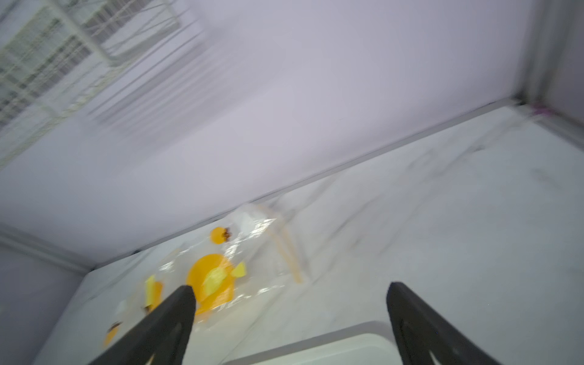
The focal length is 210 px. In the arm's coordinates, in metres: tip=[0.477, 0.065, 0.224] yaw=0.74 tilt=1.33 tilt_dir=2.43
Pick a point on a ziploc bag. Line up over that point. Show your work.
Ziploc bag: pixel (252, 262)
Where the gripper would land: below the picture
Offset right in the picture ≈ -0.174 m
Offset up in the picture ≈ 0.144 m
Picture right, in the arm's axes = (cos(yaw), sin(yaw)) = (cos(0.74), sin(0.74)) = (0.738, 0.674)
Picture up, in the arm's axes = (-sin(yaw), cos(yaw)) = (-0.674, 0.738)
Move = offset right × picture right + offset up × picture up = -0.174 × (0.738, 0.674) + 0.144 × (-0.674, 0.738) = (-0.225, -0.011) m
New position = tip + move = (0.477, 0.065) + (-0.225, -0.011) = (0.252, 0.054) m
Distance to move = √((-0.225)² + (-0.011)²) = 0.225 m
Lined up before the move (within 0.02 m)? 0.225 ≥ 0.02, so no
